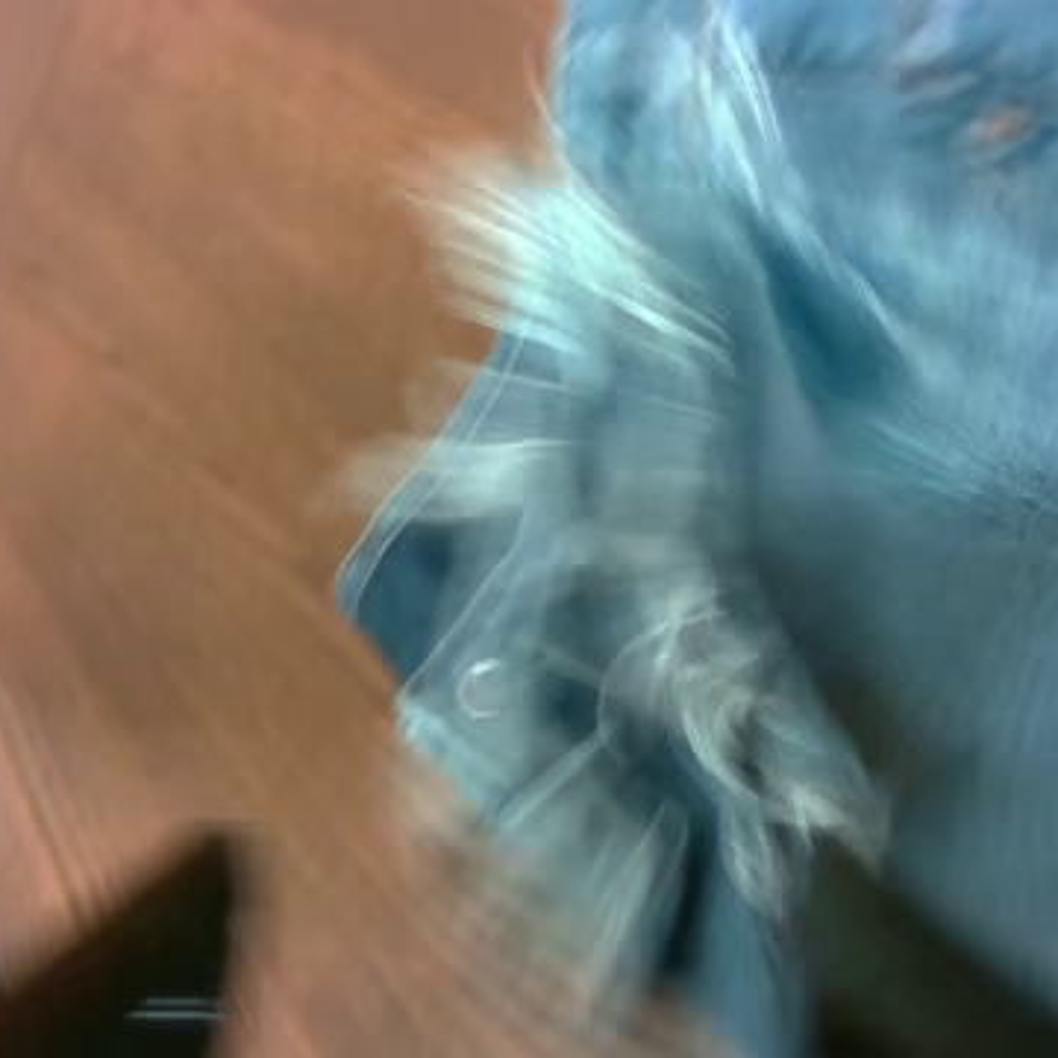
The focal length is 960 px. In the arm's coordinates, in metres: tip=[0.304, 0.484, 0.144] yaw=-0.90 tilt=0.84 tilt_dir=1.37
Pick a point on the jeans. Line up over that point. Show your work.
Jeans: pixel (912, 545)
Spot straight below the gripper: (901, 775)
Gap right in the image ≈ 0.006 m
Gap up in the image ≈ 0.053 m
Image right, in the arm's axes = (cos(yaw), sin(yaw)) = (cos(-0.90), sin(-0.90)) = (0.622, -0.783)
Image up, in the arm's axes = (-sin(yaw), cos(yaw)) = (0.783, 0.622)
Move = gap right * image right + gap up * image up = 0.006 * (0.622, -0.783) + 0.053 * (0.783, 0.622) = (0.045, 0.028) m
New position = tip + move = (0.304, 0.484) + (0.045, 0.028) = (0.349, 0.512) m
Distance to move = sqrt(0.045^2 + 0.028^2) = 0.053 m
Lined up already (within 0.02 m)? 0.053 >= 0.02, so no
